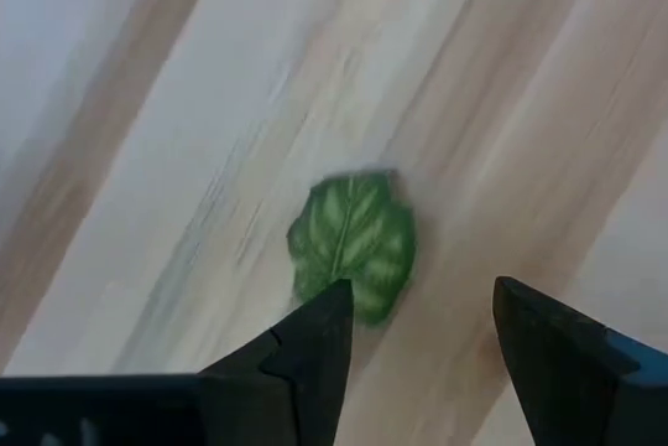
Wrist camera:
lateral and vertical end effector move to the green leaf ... Left 2 centimetres and up 1 centimetre
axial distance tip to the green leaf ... 2 centimetres
